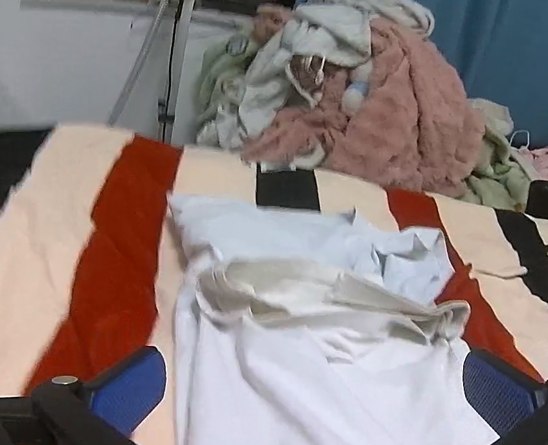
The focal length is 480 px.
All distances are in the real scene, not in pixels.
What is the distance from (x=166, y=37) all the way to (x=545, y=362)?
1430mm

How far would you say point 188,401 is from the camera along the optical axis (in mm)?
304

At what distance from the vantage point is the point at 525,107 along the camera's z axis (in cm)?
187.8

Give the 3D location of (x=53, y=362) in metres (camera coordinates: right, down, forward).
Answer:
(-0.160, 0.098, 0.312)

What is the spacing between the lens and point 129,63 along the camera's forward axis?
164.7 cm

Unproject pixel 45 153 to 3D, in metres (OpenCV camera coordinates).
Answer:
(-0.308, -0.093, 0.596)

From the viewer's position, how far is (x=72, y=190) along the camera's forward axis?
53.7cm

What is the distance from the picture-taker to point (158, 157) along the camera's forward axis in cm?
69.2

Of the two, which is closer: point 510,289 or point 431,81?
point 510,289

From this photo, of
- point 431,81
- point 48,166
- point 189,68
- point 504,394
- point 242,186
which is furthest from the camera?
point 189,68

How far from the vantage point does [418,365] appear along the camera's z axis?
1.251 feet

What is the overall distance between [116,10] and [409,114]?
3.675ft

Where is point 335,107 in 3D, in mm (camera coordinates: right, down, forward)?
(171, -324, 1333)

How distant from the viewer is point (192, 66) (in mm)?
1611

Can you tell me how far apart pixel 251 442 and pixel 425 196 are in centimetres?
60.0

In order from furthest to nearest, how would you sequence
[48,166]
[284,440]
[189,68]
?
[189,68]
[48,166]
[284,440]

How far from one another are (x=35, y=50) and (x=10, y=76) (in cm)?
14.5

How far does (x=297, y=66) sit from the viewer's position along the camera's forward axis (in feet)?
4.17

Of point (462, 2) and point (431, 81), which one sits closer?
point (431, 81)

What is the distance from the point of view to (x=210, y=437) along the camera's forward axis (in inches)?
10.97

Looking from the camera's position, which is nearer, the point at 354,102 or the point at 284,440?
the point at 284,440

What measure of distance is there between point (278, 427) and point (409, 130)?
1.06 metres

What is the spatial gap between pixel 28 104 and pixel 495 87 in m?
1.88
